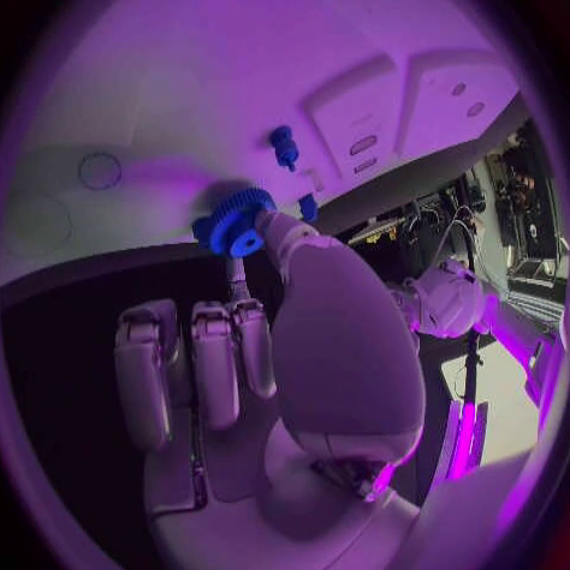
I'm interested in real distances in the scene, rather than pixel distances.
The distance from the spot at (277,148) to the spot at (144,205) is 9.2 cm.
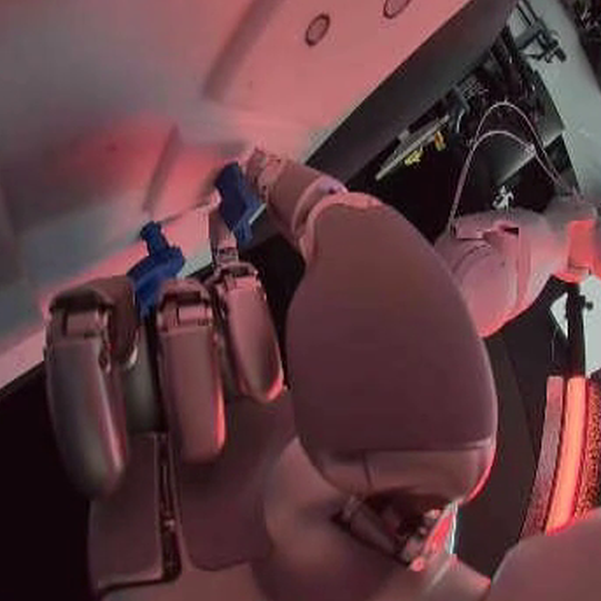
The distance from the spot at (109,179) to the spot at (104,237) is 3.9 cm.
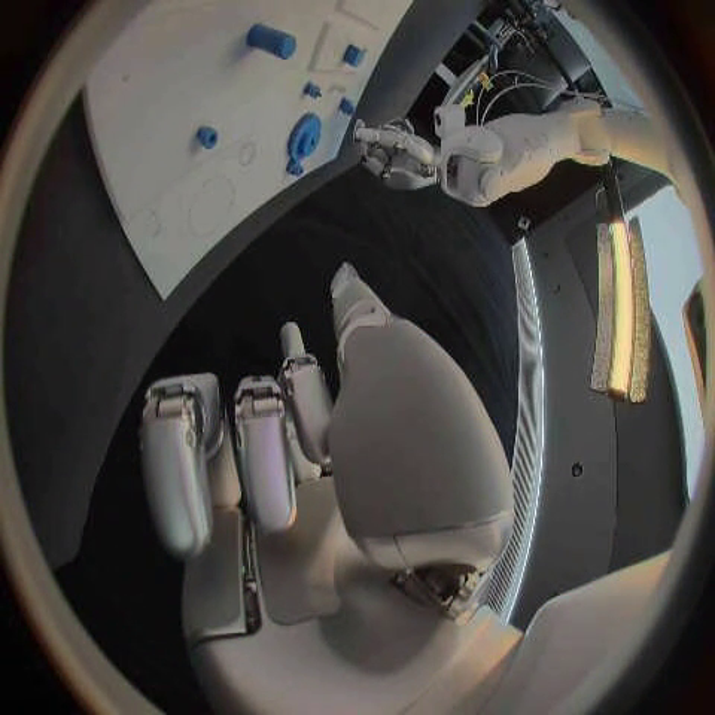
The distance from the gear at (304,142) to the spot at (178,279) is 22.0 cm.
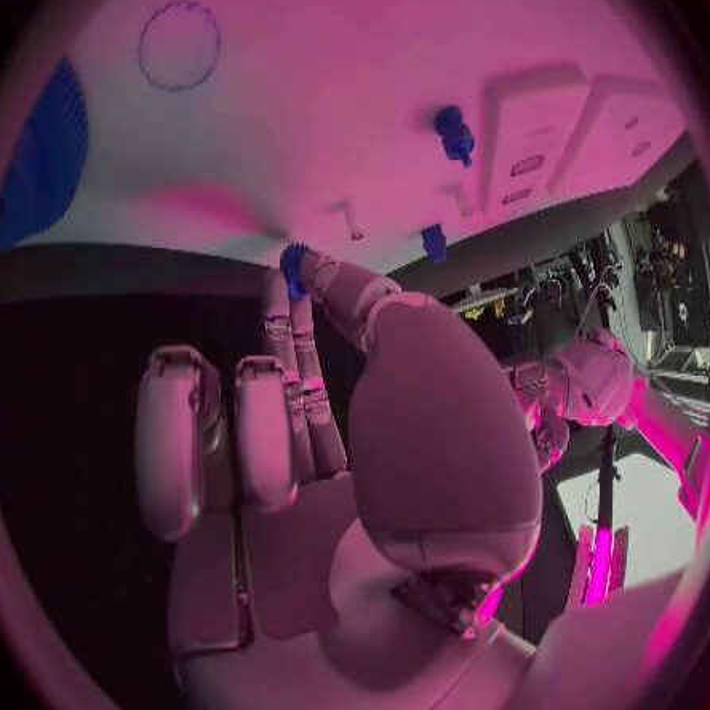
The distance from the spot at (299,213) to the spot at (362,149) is 4.8 cm.
